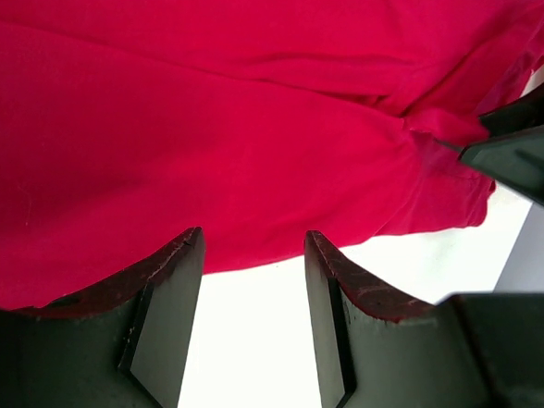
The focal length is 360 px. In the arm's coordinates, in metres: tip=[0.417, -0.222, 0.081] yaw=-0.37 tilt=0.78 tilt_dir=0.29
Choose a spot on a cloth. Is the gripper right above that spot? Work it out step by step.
Cloth: at (259, 109)
Spot straight below the gripper: (186, 190)
Error right in the picture ~ 0.046 m
Error up in the picture ~ 0.037 m
Picture right, in the arm's axes = (cos(yaw), sin(yaw)) = (cos(-0.37), sin(-0.37)) = (0.932, -0.362)
Picture up, in the arm's axes = (-sin(yaw), cos(yaw)) = (0.362, 0.932)
Move = error right * picture right + error up * picture up = 0.046 * (0.932, -0.362) + 0.037 * (0.362, 0.932) = (0.056, 0.018) m
Goal = tip + move = (0.417, -0.222) + (0.056, 0.018) = (0.473, -0.204) m
Distance to move = sqrt(0.056**2 + 0.018**2) = 0.059 m
Lined up (within 0.02 m)? 0.059 >= 0.02, so no
